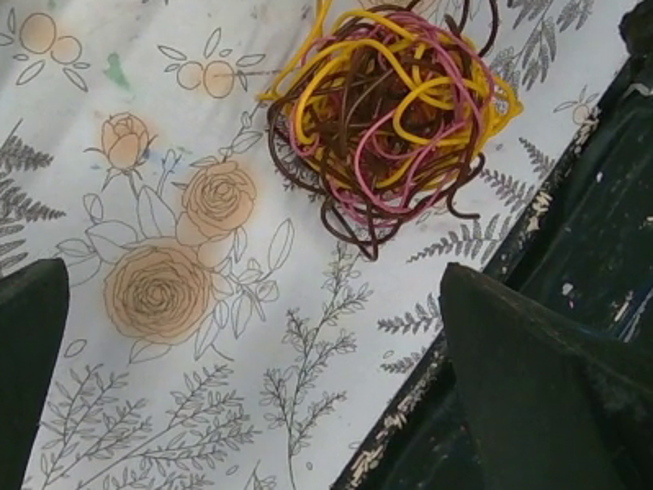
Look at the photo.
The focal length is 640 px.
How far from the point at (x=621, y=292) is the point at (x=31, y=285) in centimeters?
27.8

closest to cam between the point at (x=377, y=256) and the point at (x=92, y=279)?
point at (x=92, y=279)

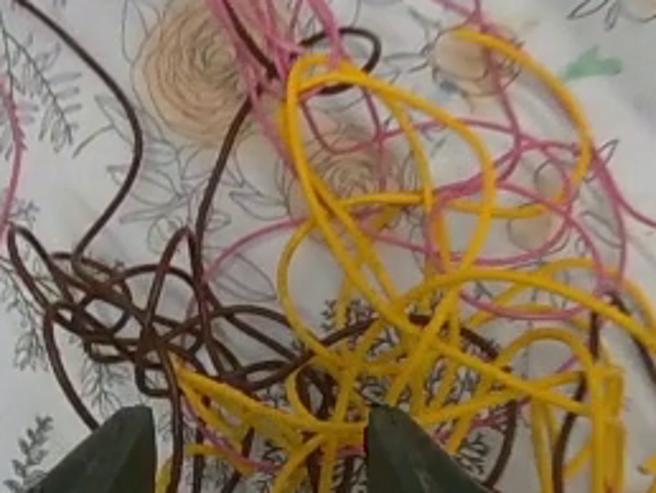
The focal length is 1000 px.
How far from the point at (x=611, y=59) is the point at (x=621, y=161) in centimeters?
2.1

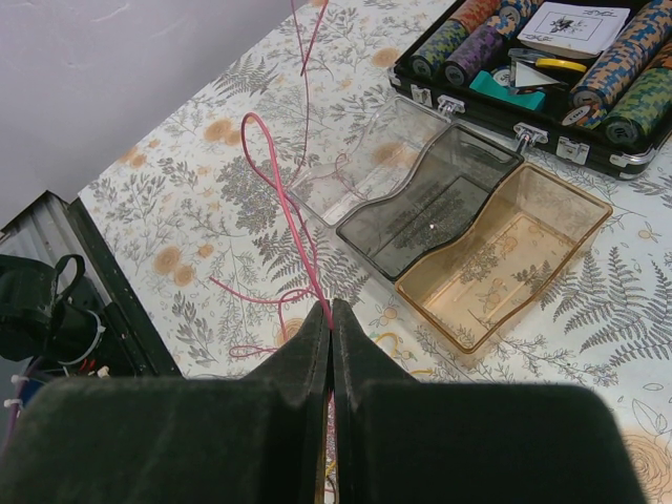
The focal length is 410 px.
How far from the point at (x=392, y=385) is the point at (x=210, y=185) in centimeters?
56.5

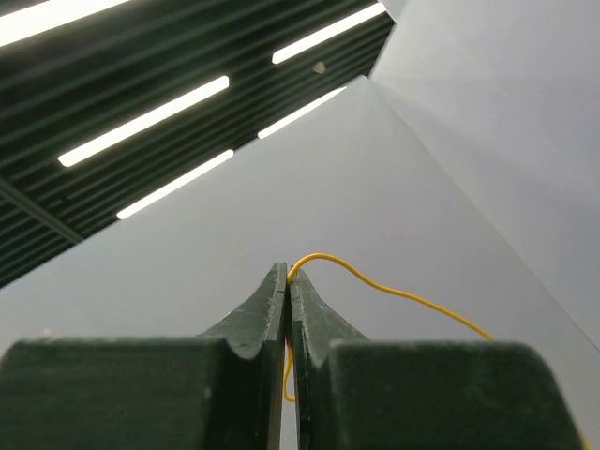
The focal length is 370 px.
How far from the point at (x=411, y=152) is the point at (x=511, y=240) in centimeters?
30.4

